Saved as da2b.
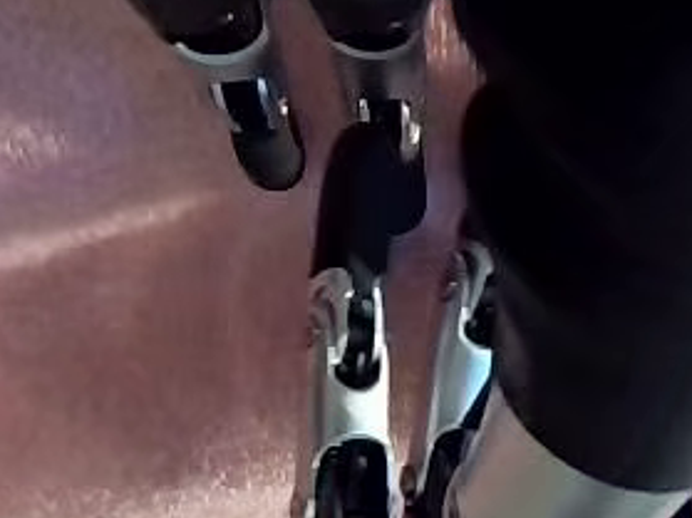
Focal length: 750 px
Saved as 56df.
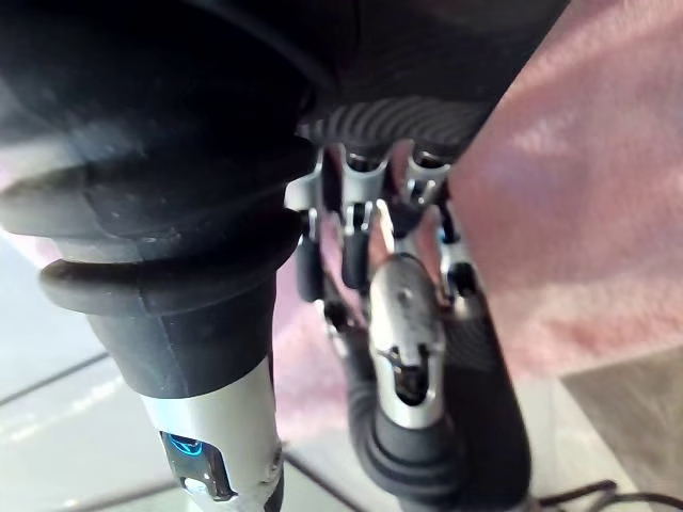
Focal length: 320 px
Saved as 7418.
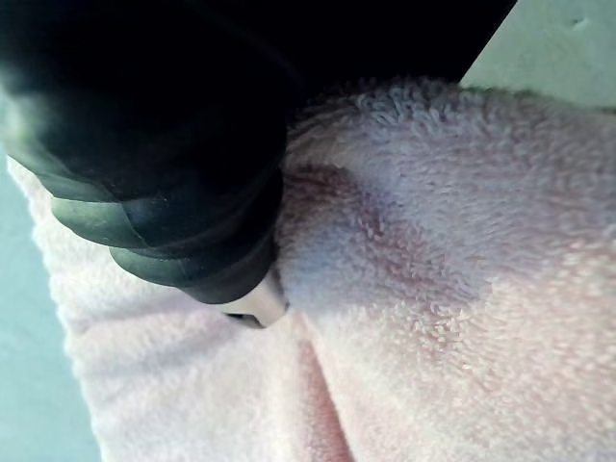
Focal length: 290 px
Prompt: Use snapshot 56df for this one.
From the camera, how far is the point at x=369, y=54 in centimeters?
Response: approx. 5.5 centimetres

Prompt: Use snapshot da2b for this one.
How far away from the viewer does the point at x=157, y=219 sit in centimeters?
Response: approx. 17.4 centimetres

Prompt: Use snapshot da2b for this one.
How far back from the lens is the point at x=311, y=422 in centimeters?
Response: approx. 12.8 centimetres

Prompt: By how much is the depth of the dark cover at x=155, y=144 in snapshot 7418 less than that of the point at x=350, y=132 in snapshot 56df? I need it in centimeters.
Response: 2.9 centimetres

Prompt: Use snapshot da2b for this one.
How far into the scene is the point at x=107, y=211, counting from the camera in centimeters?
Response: approx. 17.4 centimetres

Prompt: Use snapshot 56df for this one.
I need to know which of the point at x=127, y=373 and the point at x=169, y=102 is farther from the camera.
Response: the point at x=127, y=373

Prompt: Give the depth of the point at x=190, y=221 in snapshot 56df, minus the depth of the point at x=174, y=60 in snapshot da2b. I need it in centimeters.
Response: -10.5 centimetres

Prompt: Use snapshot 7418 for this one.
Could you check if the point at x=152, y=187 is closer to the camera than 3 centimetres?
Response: no

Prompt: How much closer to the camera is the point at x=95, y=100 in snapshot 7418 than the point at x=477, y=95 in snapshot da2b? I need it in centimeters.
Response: 3.5 centimetres

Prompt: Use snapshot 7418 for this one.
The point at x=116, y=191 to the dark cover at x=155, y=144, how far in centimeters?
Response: approx. 1.9 centimetres

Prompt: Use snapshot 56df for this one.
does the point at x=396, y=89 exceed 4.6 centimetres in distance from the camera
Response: yes

